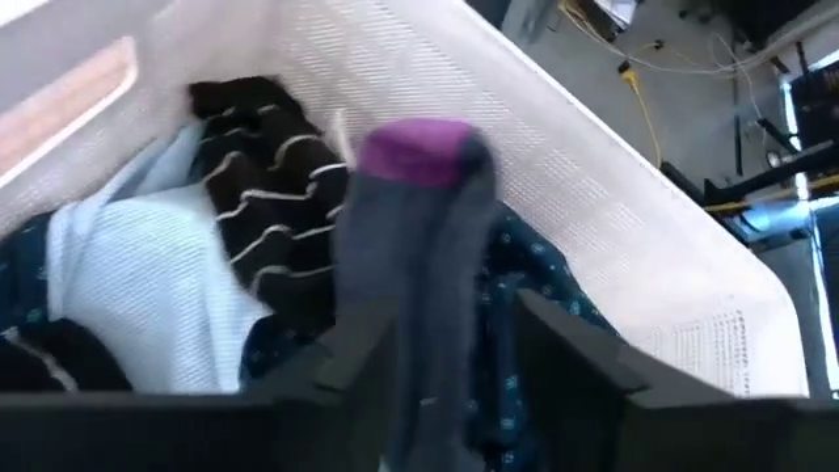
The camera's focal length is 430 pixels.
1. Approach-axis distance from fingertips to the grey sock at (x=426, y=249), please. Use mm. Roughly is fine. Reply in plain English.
Roughly 40 mm ahead of the tips.
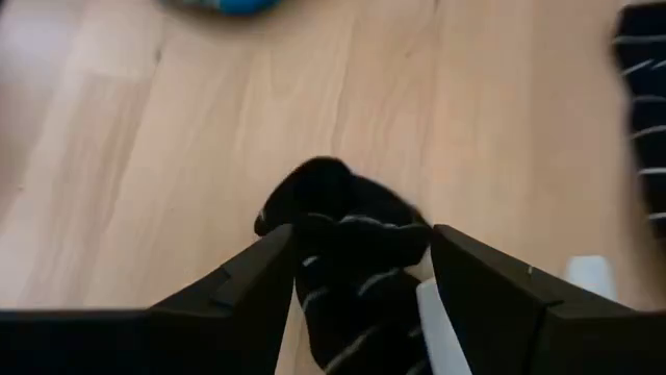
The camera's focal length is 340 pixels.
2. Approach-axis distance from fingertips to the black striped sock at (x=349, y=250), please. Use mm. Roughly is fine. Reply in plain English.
Roughly 26 mm ahead of the tips.
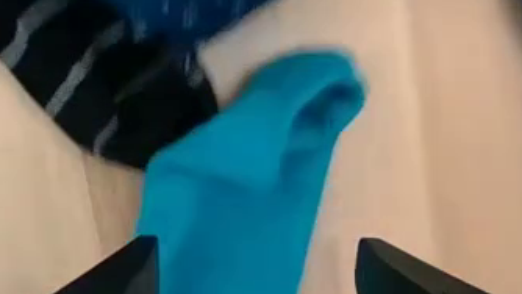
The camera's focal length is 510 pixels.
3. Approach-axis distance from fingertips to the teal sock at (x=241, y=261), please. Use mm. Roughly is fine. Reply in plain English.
Roughly 73 mm ahead of the tips.
